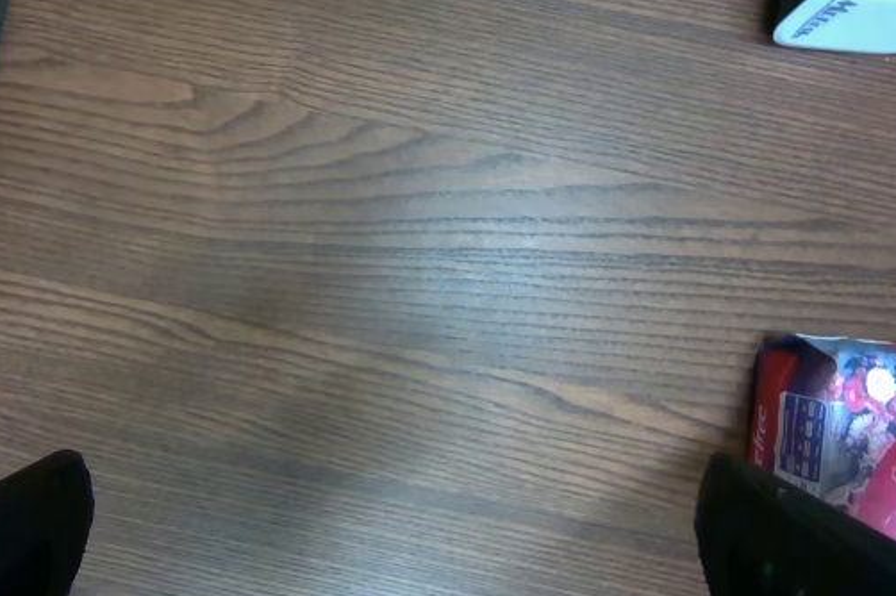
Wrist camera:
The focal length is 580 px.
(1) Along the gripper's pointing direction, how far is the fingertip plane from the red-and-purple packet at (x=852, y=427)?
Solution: Roughly 13.8 cm
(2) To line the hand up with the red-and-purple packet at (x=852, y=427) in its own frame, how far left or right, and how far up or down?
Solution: Right: 21.7 cm / down: 10.5 cm
